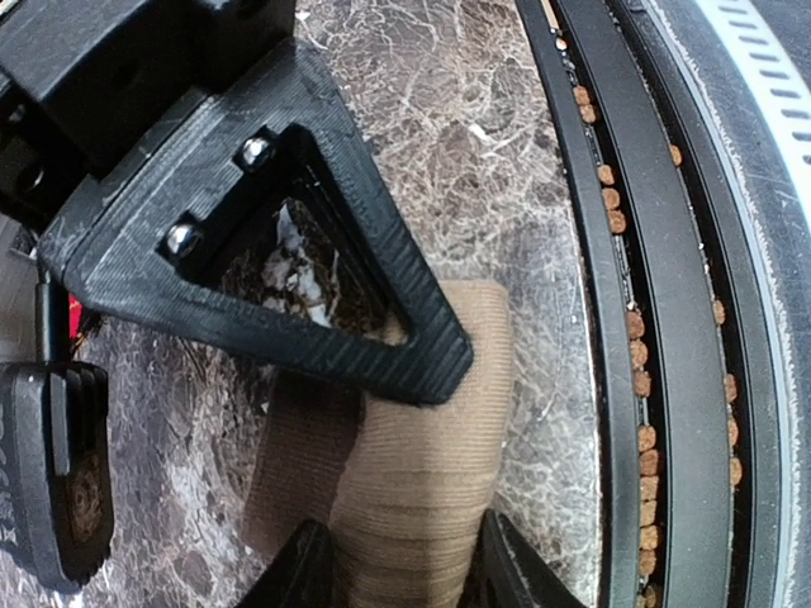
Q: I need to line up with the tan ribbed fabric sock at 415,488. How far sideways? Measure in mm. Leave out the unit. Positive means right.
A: 2
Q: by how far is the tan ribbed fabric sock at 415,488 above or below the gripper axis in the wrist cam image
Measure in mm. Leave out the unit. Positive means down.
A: -16
